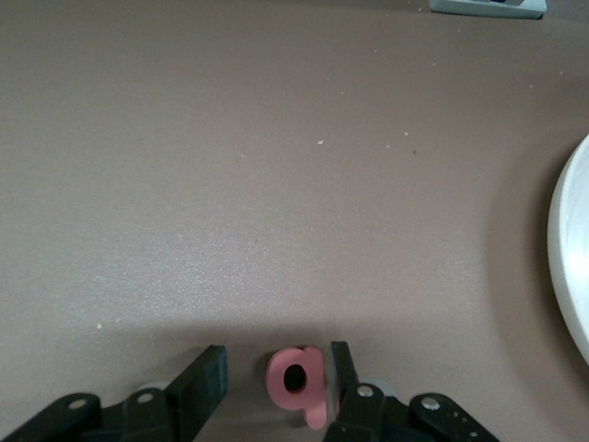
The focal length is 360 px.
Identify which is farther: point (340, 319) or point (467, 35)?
point (467, 35)

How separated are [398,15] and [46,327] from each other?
0.257 metres

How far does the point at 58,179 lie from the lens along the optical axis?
0.162 metres

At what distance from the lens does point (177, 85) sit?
0.608 feet

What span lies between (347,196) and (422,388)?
10.0cm

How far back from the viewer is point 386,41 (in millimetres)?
219

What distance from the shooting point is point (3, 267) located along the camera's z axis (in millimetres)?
149

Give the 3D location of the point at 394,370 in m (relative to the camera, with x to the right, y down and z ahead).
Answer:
(0.046, 0.069, 0.169)

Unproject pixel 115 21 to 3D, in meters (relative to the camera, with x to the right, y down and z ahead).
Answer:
(-0.097, -0.108, 0.188)

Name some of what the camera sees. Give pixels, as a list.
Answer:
- cream-white plate (575,258)

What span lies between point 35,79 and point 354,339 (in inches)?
7.83

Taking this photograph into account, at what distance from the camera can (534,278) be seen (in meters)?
0.196

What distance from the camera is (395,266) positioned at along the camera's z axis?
7.18 inches

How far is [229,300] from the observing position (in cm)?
16.3

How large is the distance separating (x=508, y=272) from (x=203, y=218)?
0.540 ft

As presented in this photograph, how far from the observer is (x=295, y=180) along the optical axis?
7.25 inches

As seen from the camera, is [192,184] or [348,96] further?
[348,96]

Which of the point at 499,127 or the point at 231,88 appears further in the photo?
the point at 499,127
